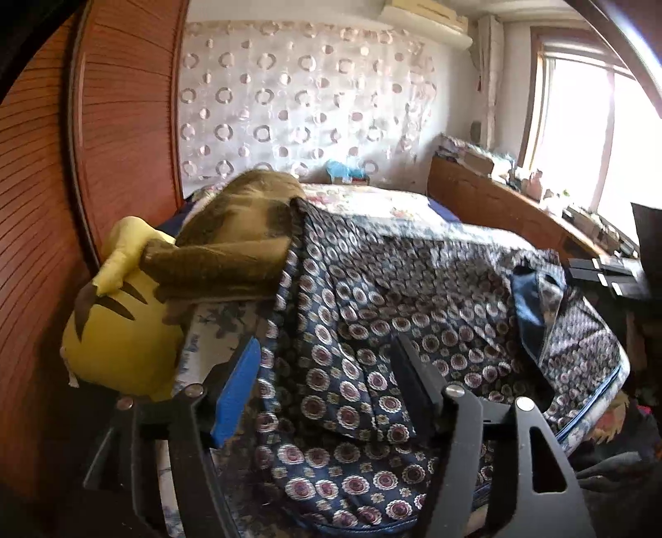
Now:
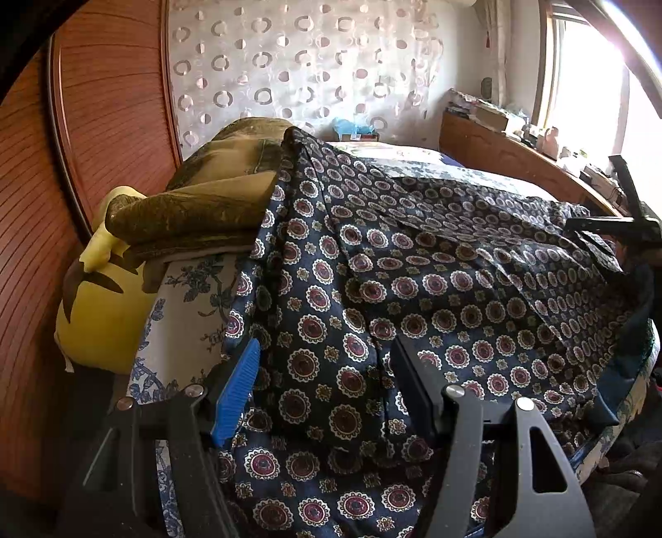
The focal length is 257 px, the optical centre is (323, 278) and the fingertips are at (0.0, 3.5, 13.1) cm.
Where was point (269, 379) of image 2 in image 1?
[292, 397]
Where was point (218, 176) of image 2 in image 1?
[242, 234]
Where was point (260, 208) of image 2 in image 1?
[280, 268]
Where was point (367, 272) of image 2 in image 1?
[352, 320]
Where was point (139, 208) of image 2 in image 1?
[178, 256]
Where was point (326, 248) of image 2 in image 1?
[327, 299]
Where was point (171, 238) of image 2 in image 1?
[201, 283]
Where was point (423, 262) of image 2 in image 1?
[391, 312]
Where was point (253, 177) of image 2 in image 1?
[274, 241]
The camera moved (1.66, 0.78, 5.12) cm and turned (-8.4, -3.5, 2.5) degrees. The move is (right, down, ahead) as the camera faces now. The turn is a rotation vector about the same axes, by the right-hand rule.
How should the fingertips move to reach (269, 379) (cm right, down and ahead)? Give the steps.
Same point in image 1: (292, 397)
Lens distortion: small
Corrected for the turn = (292, 397) rotated by (8.4, 3.5, -2.5) degrees = (313, 354)
Parallax in x = 313 - 269 = 44 px
Pixels from centre = 313 - 323 = -10 px
Depth = (focal length × move right - pixels from centre × move ahead) / parallax = (257 × 1.66 - (-10) × 5.12) / 44 = (426.62 - (-51.2)) / 44 = 477.82 / 44 = 10.9 cm
Right of the camera ≈ -2.5 cm
Down from the camera ≈ 4.6 cm
From the fingertips = (right, down, depth) - fingertips = (-2.5, 4.6, 10.9) - (0.0, 3.5, 13.1) = (-2.5, 1.1, -2.2) cm
Would the fingertips close on that exact spot? maybe
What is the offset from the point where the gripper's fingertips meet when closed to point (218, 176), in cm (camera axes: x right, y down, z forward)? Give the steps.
Same point in image 1: (242, 234)
Lens distortion: too large to triangulate
Depth ≈ 17.7 cm
Right of the camera ≈ -8.2 cm
Down from the camera ≈ -7.9 cm
From the fingertips = (right, down, depth) - fingertips = (-8.2, -7.9, 17.7) - (0.0, 3.5, 13.1) = (-8.2, -11.4, 4.6) cm
Would the fingertips close on that exact spot? no
